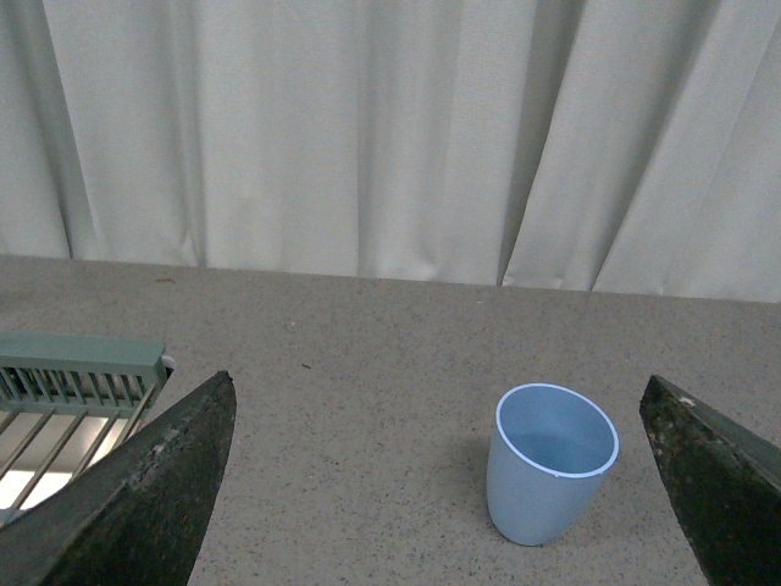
the blue cup sideways correction - right by 11.7 centimetres
the blue cup approach-axis distance ahead of gripper - 19.0 centimetres
